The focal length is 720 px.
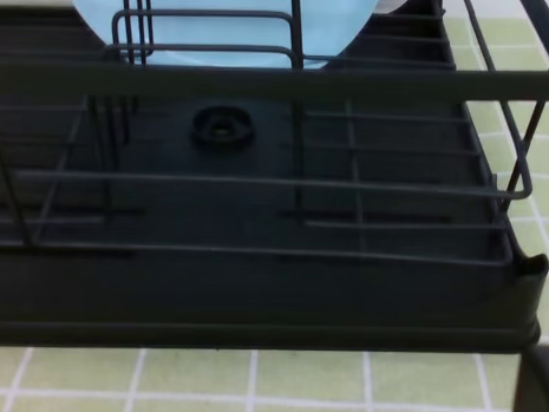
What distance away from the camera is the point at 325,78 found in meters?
0.245

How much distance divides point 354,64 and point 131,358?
27.2cm

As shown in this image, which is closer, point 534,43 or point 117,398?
point 117,398

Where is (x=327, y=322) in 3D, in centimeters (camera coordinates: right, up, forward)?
(2.3, -5.0, 30.9)

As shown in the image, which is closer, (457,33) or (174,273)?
(174,273)

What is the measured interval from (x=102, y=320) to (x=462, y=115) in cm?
25.5

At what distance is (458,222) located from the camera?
0.363m

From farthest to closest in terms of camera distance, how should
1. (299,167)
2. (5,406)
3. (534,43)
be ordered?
(534,43) → (299,167) → (5,406)

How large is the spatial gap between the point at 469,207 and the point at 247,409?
0.162m

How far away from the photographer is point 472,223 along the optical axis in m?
0.362

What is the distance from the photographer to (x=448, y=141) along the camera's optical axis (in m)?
0.423

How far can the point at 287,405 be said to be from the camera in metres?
0.287

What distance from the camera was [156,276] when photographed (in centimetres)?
32.6

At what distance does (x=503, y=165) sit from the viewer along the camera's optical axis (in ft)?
1.389

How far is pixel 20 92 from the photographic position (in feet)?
0.794

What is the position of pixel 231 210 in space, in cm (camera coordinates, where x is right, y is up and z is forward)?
(-2.2, -0.2, 36.4)

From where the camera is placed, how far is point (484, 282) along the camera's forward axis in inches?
12.99

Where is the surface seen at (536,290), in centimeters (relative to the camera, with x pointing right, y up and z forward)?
(11.5, -3.7, 31.6)

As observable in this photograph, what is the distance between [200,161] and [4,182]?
14.2 centimetres

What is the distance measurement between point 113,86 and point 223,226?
4.91 inches

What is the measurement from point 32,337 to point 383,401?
149mm

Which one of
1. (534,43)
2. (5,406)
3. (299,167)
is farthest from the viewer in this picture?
(534,43)

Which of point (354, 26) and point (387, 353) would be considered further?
point (354, 26)
